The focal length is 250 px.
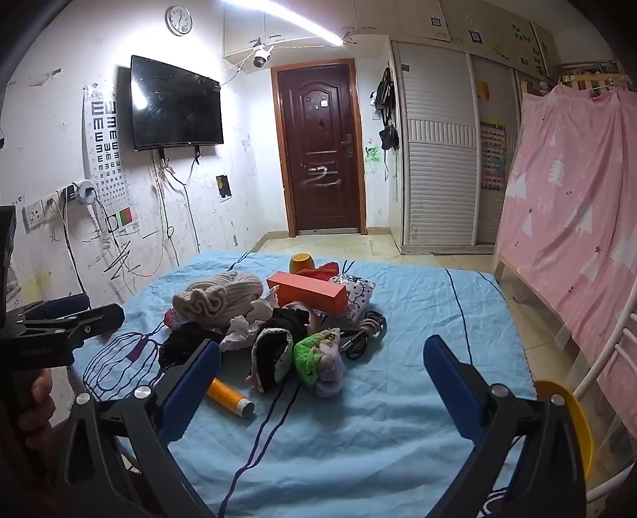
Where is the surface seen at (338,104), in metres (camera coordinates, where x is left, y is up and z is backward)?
(-0.201, 1.789, -2.156)

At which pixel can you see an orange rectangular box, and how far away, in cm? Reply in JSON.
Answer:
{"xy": [306, 295], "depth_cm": 25.2}

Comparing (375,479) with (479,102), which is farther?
(479,102)

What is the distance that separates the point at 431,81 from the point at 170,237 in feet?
7.54

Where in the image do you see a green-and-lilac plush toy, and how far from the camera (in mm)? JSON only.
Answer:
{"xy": [318, 358], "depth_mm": 165}

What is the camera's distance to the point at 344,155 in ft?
7.95

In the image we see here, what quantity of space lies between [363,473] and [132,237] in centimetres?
127.0

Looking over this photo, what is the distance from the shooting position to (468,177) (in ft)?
5.83

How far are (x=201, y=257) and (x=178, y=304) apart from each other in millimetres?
307

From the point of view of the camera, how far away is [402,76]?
57.07 inches

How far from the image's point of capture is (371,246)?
2409 millimetres

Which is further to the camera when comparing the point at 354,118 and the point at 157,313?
the point at 354,118

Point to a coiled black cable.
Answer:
(368, 332)

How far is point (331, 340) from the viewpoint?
189mm

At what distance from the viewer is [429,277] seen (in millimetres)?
339

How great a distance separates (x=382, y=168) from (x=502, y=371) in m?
2.58

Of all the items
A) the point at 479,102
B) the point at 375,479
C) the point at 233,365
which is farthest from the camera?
the point at 479,102

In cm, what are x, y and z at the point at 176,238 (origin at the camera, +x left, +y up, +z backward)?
(85.1, 20.3, -126.2)

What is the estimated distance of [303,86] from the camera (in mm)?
2078

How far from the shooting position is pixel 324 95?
83.59 inches
